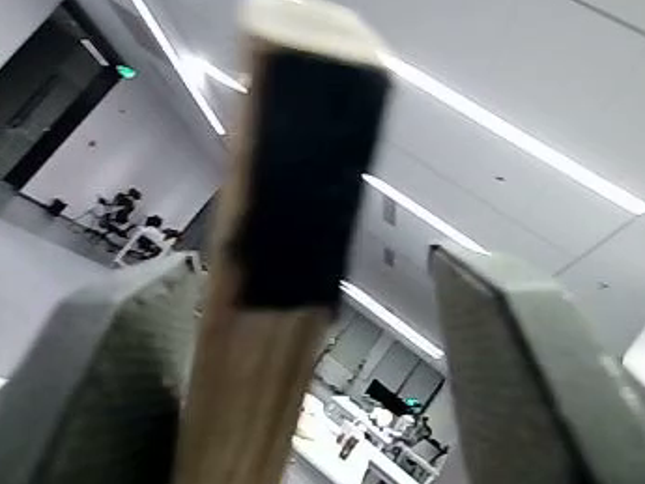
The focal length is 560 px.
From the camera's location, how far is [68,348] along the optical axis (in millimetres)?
65

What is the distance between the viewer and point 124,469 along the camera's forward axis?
7.0 cm

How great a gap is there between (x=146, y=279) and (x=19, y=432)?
28 millimetres

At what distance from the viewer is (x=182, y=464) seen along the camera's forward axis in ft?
0.249

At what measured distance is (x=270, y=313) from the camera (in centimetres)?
6.5

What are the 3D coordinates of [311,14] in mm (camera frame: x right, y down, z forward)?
(-2, -30, 74)

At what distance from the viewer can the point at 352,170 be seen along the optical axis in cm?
6.3

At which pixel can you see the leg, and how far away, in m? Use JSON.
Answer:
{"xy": [253, 384], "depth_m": 0.067}

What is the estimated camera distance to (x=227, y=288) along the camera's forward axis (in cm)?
6.4

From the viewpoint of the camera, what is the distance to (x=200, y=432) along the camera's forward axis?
0.072m

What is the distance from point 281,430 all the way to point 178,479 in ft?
0.056

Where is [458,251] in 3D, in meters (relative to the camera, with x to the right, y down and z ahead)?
(0.020, 0.001, 0.087)

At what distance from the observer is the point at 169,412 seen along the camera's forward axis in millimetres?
80
